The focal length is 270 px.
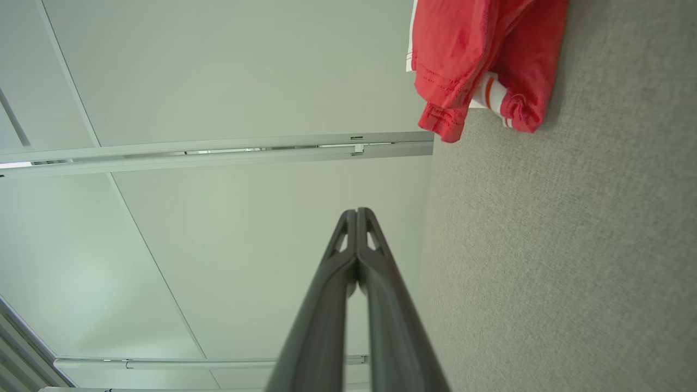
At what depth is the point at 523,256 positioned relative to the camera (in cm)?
17.0

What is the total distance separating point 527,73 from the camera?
0.457 ft

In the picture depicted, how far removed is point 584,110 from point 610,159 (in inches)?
1.01

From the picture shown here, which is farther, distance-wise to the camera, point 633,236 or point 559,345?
point 559,345

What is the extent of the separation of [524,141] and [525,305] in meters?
0.107

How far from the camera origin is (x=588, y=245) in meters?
0.125

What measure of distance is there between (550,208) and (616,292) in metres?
0.048

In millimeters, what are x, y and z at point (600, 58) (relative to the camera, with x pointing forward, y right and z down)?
(108, 108, -57)

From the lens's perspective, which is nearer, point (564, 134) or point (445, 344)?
point (564, 134)

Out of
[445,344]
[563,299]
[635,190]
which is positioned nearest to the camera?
[635,190]

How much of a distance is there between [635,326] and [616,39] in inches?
4.78

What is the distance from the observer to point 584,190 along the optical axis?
0.408ft

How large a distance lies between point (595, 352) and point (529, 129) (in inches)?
4.67

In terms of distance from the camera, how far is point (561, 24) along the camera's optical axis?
0.124 metres

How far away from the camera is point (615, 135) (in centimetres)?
10.7

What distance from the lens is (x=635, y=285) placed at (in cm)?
10.7

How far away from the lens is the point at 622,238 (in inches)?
4.31

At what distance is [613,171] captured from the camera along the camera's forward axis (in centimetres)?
11.0

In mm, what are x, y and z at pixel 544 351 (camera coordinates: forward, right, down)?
(161, 123, 99)

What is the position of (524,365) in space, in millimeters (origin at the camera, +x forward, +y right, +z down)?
(180, 124, 119)

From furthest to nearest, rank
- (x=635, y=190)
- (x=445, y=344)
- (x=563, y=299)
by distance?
(x=445, y=344) → (x=563, y=299) → (x=635, y=190)

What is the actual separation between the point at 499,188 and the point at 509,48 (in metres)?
0.090

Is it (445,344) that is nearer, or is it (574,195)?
(574,195)
